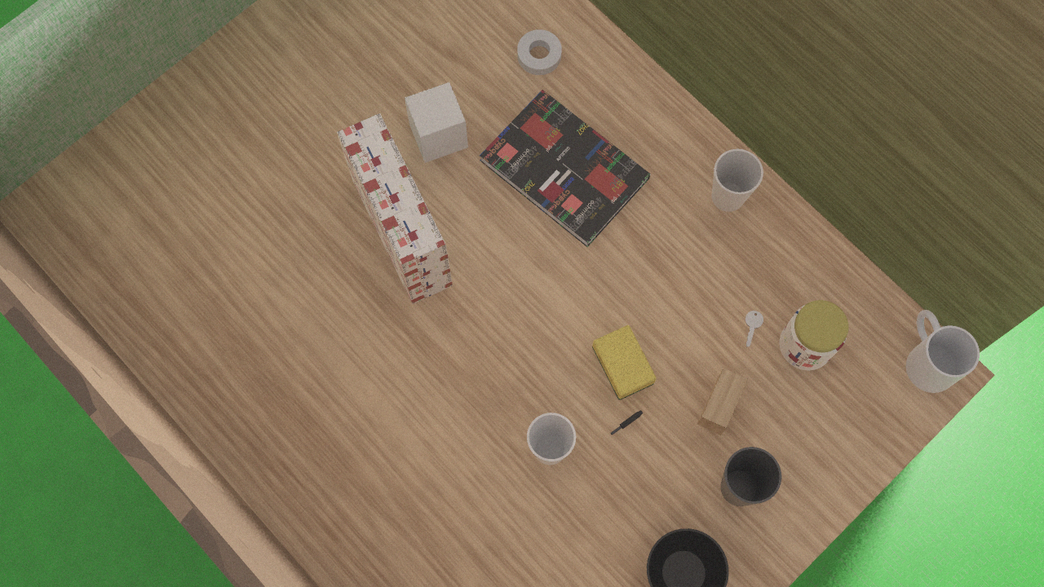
Input: Before I do anything, I need to know how wide the jar is. Tell me briefly.
Output: Close to 0.07 m.
Input: What is the maximum extent of the book? Tell me briefly.
Output: 0.21 m end to end.
Input: Compute the depth of the box near (396, 208) in camera coordinates. Tell me briefly.
Output: Looks like 1.65 m.
Input: For my lab report, what is the width of the book? Tell me briefly.
Output: About 0.15 m.
